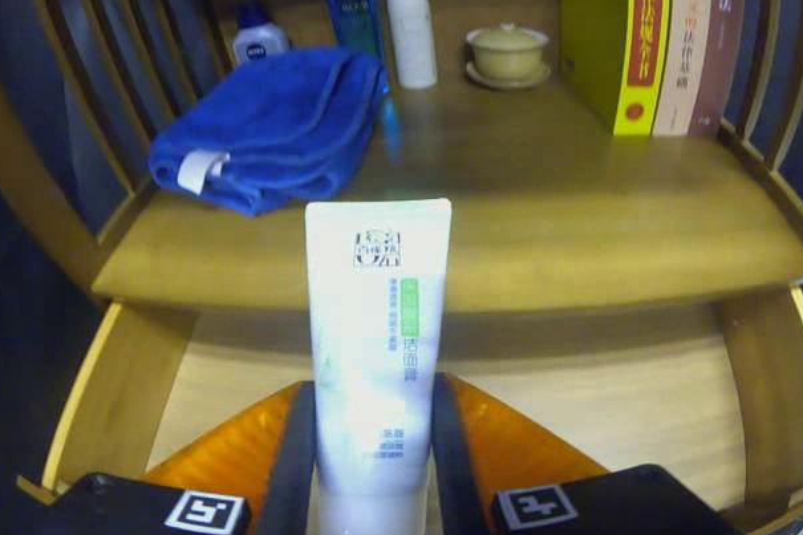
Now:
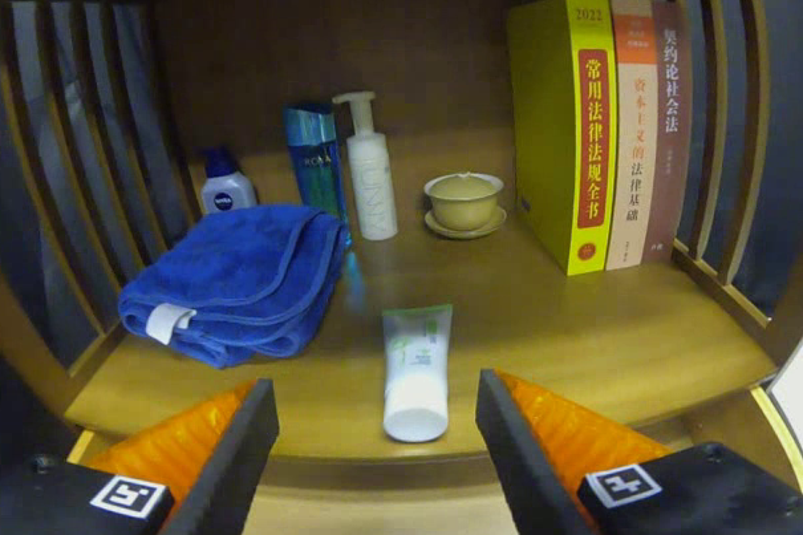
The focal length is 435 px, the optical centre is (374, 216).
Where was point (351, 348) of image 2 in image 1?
[389, 190]
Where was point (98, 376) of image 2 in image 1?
[127, 239]
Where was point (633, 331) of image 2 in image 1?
[678, 198]
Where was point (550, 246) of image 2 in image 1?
[596, 104]
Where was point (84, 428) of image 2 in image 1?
[111, 300]
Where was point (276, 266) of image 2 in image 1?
[314, 104]
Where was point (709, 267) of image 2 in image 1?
[756, 151]
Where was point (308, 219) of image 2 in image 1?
[346, 60]
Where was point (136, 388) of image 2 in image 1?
[166, 247]
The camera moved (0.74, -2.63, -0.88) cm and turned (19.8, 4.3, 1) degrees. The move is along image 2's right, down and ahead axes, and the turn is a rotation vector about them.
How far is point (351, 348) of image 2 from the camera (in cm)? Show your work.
Match in image 1: (389, 190)
Lens distortion: too large to triangulate
Estimated depth ≈ 32.4 cm
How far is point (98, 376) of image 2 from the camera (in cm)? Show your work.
Match in image 1: (127, 239)
Lens distortion: too large to triangulate
Estimated depth ≈ 29.7 cm
